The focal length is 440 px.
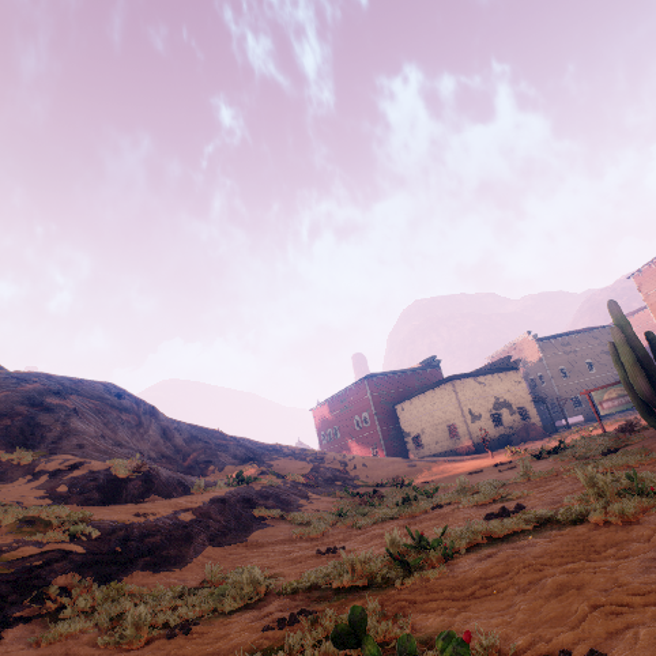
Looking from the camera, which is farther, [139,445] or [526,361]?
[526,361]

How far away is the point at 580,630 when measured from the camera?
2.94m

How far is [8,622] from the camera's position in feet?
21.3

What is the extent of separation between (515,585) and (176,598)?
5.34 meters

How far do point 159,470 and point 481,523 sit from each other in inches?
483

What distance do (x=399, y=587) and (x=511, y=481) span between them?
817cm

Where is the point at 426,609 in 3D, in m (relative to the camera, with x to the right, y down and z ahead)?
(0.92, 2.60, 4.14)

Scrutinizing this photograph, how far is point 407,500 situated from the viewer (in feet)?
39.3

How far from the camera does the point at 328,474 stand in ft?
88.6

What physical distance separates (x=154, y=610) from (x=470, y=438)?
127 ft

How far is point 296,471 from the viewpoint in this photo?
26.1 metres

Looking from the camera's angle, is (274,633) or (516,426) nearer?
(274,633)

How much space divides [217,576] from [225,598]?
1.57 meters

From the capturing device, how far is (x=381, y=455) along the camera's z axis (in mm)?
50049

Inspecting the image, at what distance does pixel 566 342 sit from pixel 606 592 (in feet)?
204

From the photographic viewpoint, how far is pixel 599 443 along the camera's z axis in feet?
51.9

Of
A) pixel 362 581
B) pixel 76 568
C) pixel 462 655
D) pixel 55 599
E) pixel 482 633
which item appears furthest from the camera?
pixel 76 568

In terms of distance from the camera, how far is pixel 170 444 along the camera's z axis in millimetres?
26614

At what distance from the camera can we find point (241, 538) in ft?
37.4

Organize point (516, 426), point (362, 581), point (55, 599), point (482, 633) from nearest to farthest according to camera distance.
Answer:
1. point (482, 633)
2. point (362, 581)
3. point (55, 599)
4. point (516, 426)

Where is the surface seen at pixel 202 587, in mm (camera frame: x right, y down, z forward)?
(-2103, 4343, 7563)

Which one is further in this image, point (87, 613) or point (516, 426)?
point (516, 426)

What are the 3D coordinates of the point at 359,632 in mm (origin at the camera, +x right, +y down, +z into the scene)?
(216, 2007, 2974)
